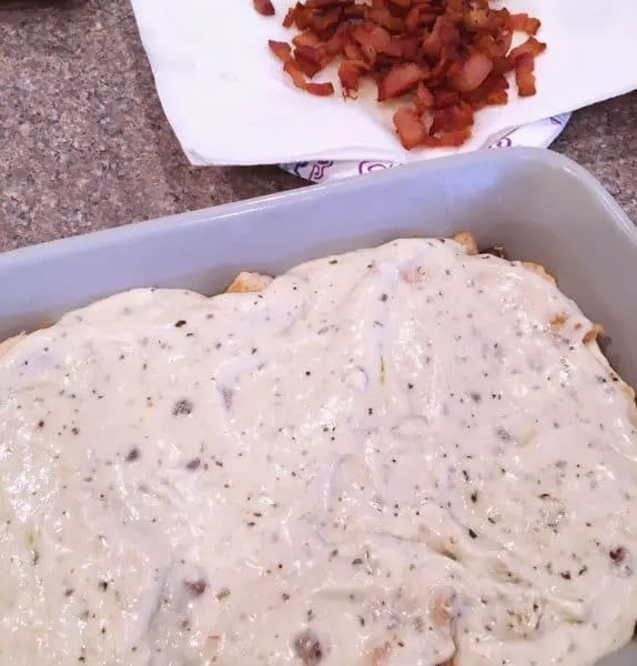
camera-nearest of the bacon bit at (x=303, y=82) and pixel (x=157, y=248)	pixel (x=157, y=248)
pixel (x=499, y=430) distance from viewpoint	44.6 cm
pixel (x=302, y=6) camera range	56.0 cm
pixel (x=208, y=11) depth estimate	56.5 cm
